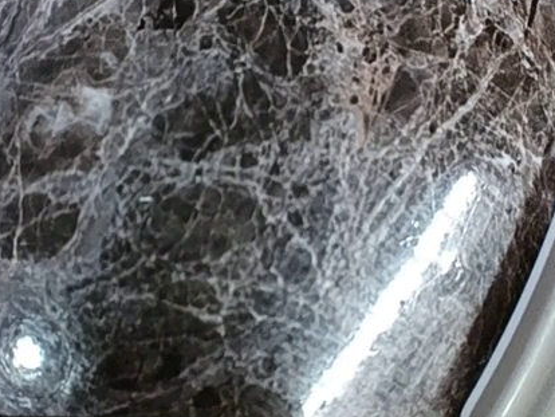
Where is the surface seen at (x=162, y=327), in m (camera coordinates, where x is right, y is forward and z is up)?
(-0.024, 0.094, -0.026)

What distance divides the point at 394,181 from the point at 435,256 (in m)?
0.021

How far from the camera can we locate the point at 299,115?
3.94 inches

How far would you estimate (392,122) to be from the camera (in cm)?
10.5

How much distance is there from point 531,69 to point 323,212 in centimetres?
7.6

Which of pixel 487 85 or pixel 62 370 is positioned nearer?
pixel 62 370

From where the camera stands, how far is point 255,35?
98mm

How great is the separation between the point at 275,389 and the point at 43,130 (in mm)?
77

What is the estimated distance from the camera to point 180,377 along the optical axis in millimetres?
95

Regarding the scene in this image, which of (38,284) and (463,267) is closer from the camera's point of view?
(38,284)

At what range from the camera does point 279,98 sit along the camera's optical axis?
9.9 cm

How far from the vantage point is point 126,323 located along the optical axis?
9.2 cm

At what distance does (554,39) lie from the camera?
4.62 inches

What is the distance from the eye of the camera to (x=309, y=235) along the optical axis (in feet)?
0.330

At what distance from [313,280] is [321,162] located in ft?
0.085

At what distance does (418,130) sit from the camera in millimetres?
106

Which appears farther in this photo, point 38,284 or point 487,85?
point 487,85

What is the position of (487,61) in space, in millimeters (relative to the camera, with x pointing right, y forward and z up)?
(57, 111, 39)

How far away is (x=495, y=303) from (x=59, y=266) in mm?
108

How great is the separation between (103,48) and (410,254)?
8.4 cm

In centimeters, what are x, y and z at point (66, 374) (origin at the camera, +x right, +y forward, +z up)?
(-4.6, 8.9, -3.7)
